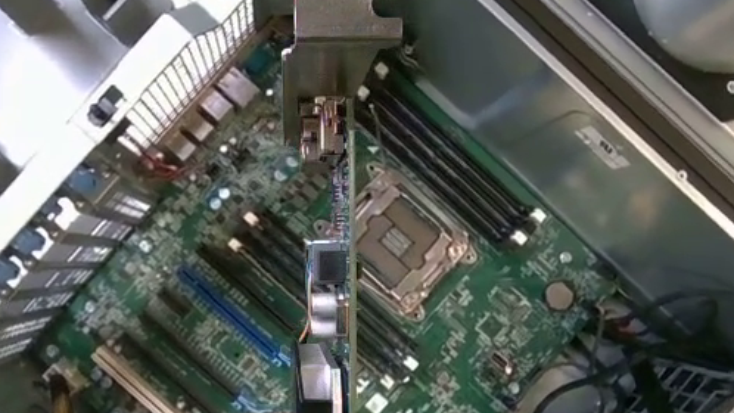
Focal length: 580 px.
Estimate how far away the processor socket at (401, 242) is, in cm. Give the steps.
True span ≈ 7.2 cm
Edges: (365, 285), (432, 207)
Span in the image = sqrt((432 - 365)^2 + (285 - 207)^2) = 103 px
Distance = focal length * true span / span in the image = 580 * 7.2 / 103 = 40.5 cm
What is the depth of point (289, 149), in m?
0.407
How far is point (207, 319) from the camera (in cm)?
41.1
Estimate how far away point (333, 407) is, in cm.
15.9
